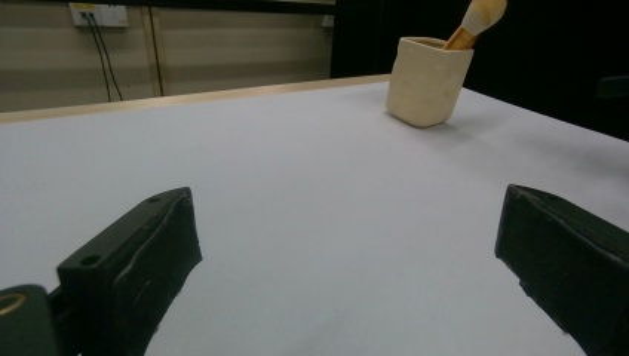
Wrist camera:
### Please report the distance between the lens and the cream square cup.
The camera is 41.6 cm from the cream square cup.

### Exceeds 4 cm in width: the cream square cup?
Yes.

